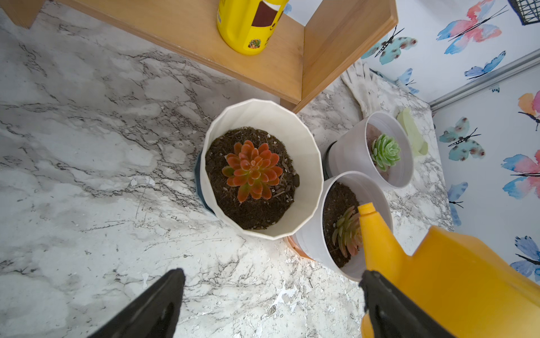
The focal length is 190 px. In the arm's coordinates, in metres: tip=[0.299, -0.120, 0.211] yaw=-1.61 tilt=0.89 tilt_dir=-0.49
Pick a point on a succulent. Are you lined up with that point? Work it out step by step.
Succulent: pixel (252, 171)
Spot straight below the gripper: (204, 251)
Gap right in the image ~ 0.022 m
Gap up in the image ~ 0.080 m
Image right, in the arm's axes = (cos(yaw), sin(yaw)) = (cos(-1.61), sin(-1.61)) = (-0.039, -0.999)
Image up, in the arm's axes = (-sin(yaw), cos(yaw)) = (0.999, -0.039)
Move = gap right * image right + gap up * image up = 0.022 * (-0.039, -0.999) + 0.080 * (0.999, -0.039) = (0.079, -0.025) m
Goal = tip + move = (0.299, -0.120) + (0.079, -0.025) = (0.378, -0.145) m
Distance to move = sqrt(0.079**2 + (-0.025)**2) = 0.083 m
Lined up (within 0.02 m)? 0.083 >= 0.02, so no
